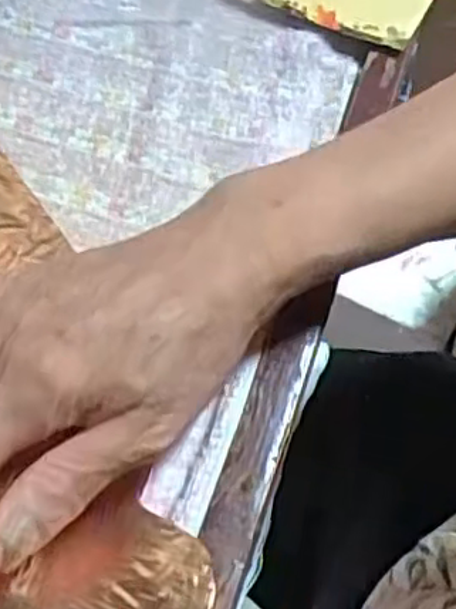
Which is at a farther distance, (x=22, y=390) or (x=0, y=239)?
(x=0, y=239)

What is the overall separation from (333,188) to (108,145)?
0.130 metres

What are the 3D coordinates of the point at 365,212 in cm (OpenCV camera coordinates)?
(4.9, -3.3, 29.6)

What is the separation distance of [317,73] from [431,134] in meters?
0.119

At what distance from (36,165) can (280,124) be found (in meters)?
0.117

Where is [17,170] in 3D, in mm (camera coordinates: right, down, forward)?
(-96, -62, 373)

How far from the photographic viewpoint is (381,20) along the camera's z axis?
41.3 centimetres

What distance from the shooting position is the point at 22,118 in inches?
15.20

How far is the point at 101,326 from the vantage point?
0.274 meters

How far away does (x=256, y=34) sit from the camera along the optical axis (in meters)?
0.417

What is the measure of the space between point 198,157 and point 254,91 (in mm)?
48

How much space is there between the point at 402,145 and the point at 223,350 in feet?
0.330

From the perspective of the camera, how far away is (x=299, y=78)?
1.323 feet

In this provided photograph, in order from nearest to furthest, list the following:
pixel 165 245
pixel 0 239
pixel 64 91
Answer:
pixel 165 245
pixel 0 239
pixel 64 91

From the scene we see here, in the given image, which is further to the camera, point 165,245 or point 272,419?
point 272,419

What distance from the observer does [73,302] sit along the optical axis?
0.927 feet

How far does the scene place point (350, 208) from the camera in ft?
0.971

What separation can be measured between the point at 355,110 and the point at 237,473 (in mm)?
182

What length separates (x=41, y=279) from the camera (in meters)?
0.297

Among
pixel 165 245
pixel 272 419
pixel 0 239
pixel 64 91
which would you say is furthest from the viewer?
pixel 64 91

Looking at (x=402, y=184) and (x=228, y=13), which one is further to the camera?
(x=228, y=13)

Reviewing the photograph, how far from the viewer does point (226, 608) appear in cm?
28.7

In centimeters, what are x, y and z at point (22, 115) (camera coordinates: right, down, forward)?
(-9.8, -9.0, 38.7)
